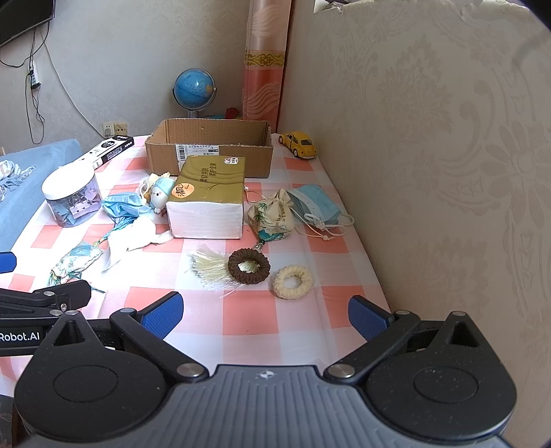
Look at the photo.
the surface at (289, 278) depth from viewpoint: 11.8 inches.
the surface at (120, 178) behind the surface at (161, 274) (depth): 5.9 inches.
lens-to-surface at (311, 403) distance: 1.8 inches.
